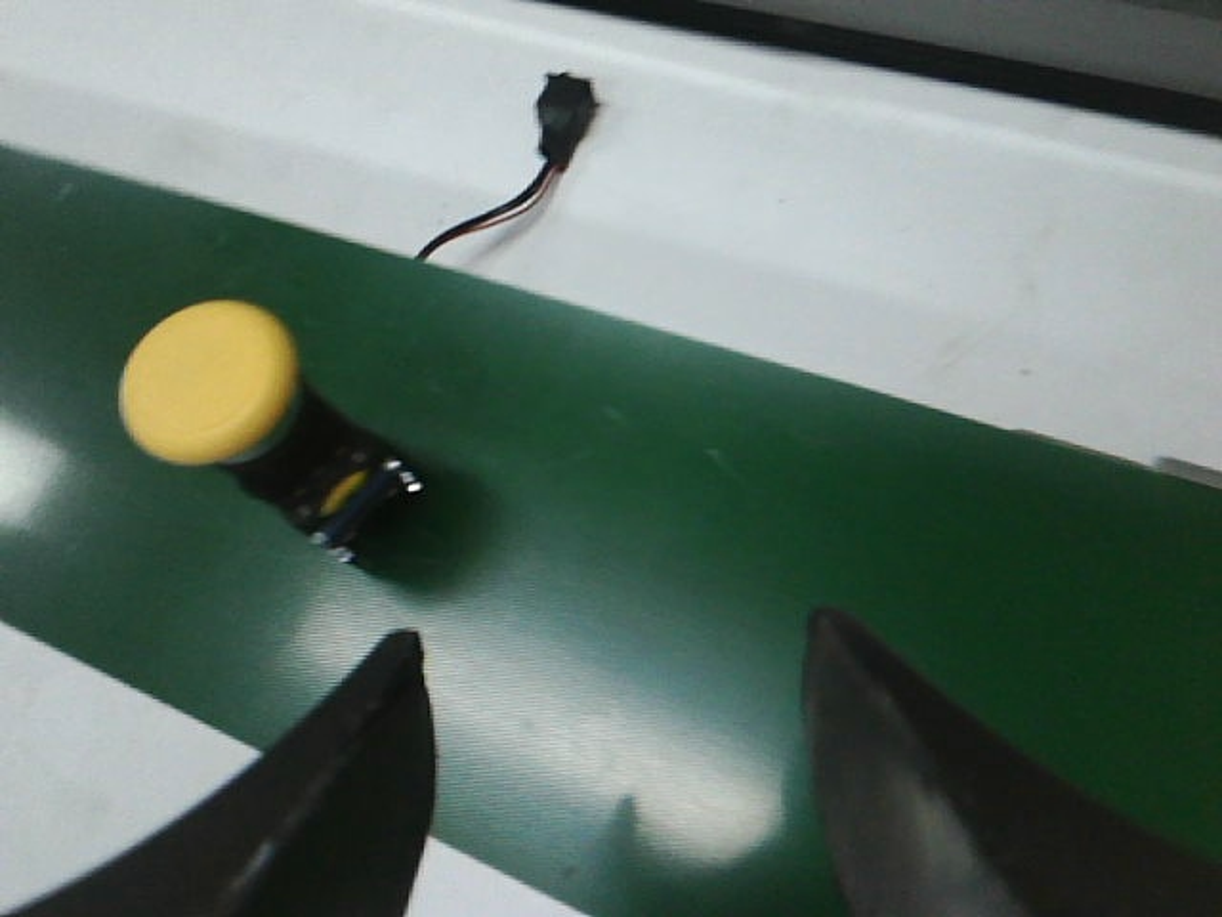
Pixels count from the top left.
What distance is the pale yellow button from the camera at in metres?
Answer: 0.185 meters
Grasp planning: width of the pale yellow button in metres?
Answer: 0.034 meters
